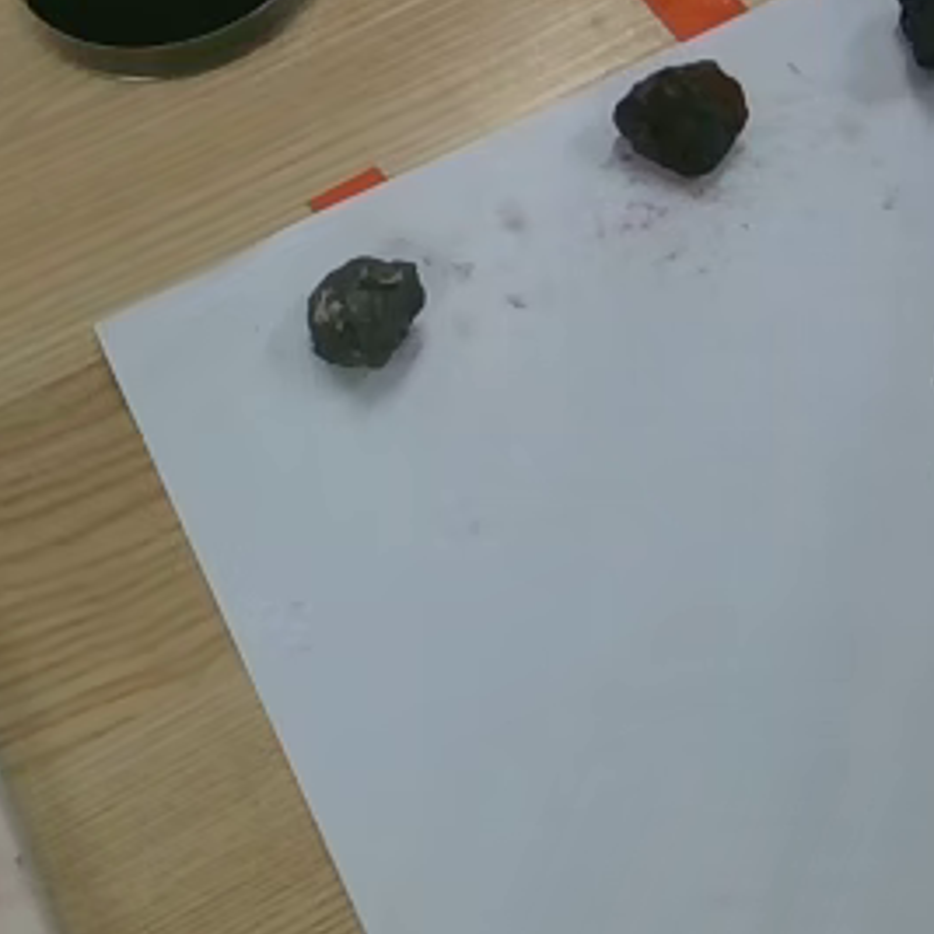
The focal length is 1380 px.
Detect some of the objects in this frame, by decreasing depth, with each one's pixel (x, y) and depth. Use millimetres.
dark rock: [687, 117], 314 mm
dark rock: [365, 309], 298 mm

